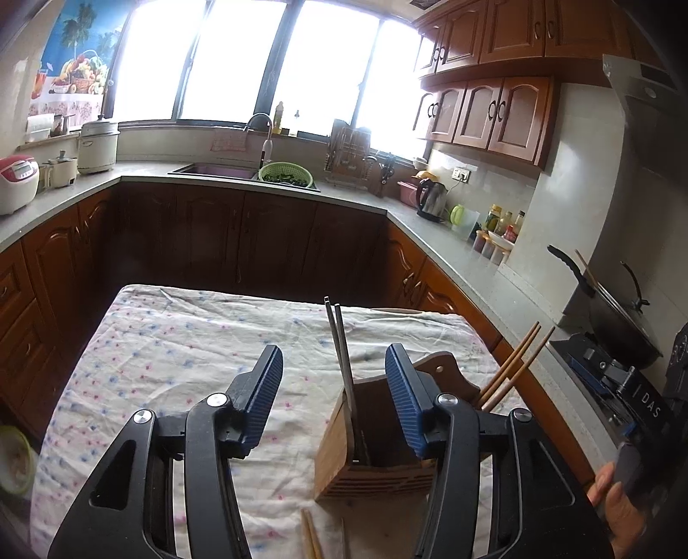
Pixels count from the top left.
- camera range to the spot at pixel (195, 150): 1.4 meters
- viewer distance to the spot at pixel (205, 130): 1.4 meters
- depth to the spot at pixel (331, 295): 1.5 meters
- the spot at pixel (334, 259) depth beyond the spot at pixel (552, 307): 0.7 meters
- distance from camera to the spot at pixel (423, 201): 1.4 meters
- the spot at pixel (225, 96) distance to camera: 1.4 meters
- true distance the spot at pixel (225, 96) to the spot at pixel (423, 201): 1.5 meters
